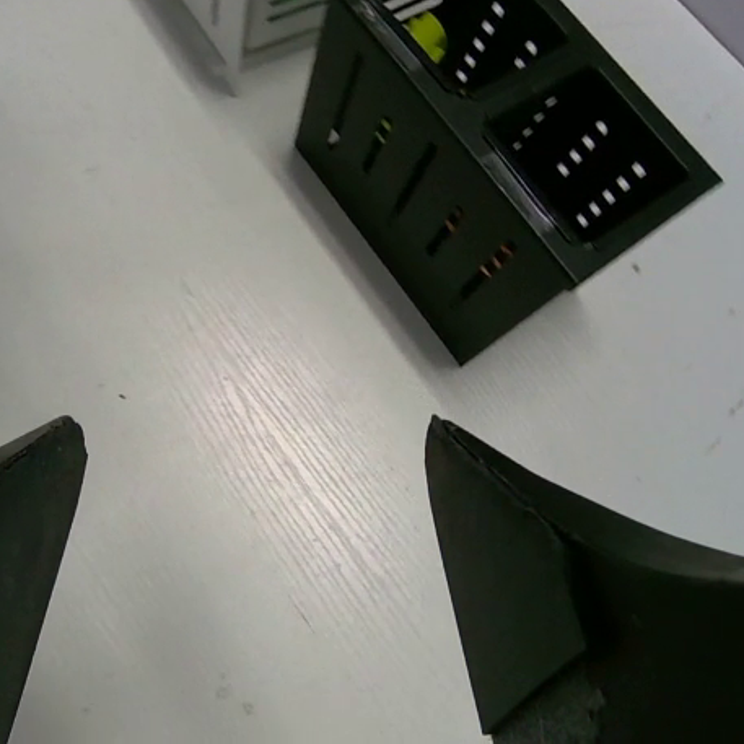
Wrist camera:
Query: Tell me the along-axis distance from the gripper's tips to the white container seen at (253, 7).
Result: 325 millimeters
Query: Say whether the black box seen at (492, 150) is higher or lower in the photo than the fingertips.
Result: higher
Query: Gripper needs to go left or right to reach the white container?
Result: left
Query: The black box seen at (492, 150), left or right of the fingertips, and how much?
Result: 104 millimeters right
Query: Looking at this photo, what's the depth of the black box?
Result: 295 millimeters
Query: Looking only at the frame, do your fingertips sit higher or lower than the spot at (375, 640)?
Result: higher
